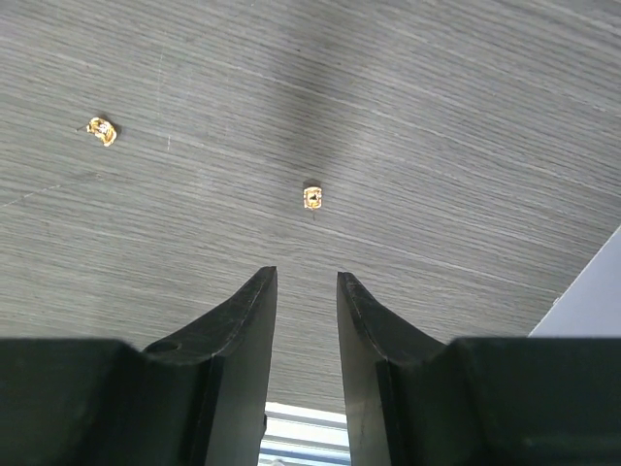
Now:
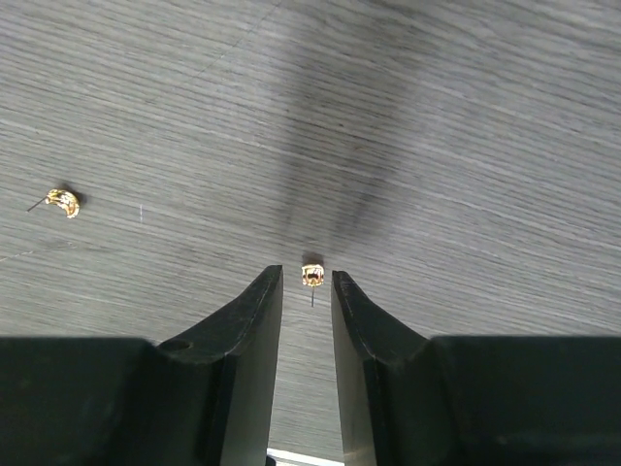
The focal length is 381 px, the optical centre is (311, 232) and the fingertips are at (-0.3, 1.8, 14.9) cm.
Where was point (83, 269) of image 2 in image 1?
[106, 202]
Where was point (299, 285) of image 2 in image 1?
[301, 209]
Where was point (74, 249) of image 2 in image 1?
[101, 182]
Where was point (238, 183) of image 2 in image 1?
[255, 114]
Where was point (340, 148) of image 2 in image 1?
[338, 83]
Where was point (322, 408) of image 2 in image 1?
[313, 346]
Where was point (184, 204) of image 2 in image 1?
[208, 134]
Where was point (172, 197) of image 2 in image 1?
[198, 127]
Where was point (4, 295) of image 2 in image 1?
[21, 235]
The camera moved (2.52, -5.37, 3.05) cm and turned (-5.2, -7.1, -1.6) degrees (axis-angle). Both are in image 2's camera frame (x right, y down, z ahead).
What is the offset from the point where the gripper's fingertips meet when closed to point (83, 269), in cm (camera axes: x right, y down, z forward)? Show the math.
Match in image 1: (106, 202)
Lens distortion: small
Corrected for the turn = (106, 202) rotated by (5.2, 7.1, 1.6) degrees = (163, 165)
Disparity in y = 165 - 269 = -104 px
Pixels from centre = 165 - 232 = -67 px
Depth = (focal length · move down - pixels from centre · move ahead) / disparity = (381 · (-5.37) - (-67) · 3.05) / (-104) = (-2045.97 - (-204.35)) / (-104) = -1841.62 / (-104) = 17.7 cm
Right of the camera = (x - centre x) · depth / focal length = (83 - 311) · 17.7 / 381 = -10.6 cm
Down from the camera = (y - centre y) · depth / focal length = (269 - 232) · 17.7 / 381 = 1.7 cm
From the fingertips = (right, down, depth) - fingertips = (-10.6, 1.7, 17.7) - (-0.3, 1.8, 14.9) = (-10.3, -0.1, 2.8) cm
If I closed now, would that point be between the fingertips? no
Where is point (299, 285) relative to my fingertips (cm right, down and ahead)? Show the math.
Match in image 1: (301, 209)
Lens distortion: small
Corrected for the turn = (301, 209) rotated by (5.2, 7.1, 1.6) degrees = (350, 174)
Disparity in y = 174 - 285 = -111 px
Pixels from centre = 174 - 232 = -58 px
Depth = (focal length · move down - pixels from centre · move ahead) / disparity = (381 · (-5.37) - (-58) · 3.05) / (-111) = (-2045.97 - (-176.9)) / (-111) = -1869.07 / (-111) = 16.8 cm
Right of the camera = (x - centre x) · depth / focal length = (299 - 311) · 16.8 / 381 = -0.5 cm
Down from the camera = (y - centre y) · depth / focal length = (285 - 232) · 16.8 / 381 = 2.3 cm
From the fingertips = (right, down, depth) - fingertips = (-0.5, 2.3, 16.8) - (-0.3, 1.8, 14.9) = (-0.2, 0.5, 1.9) cm
If I closed now, would that point be between the fingertips? maybe
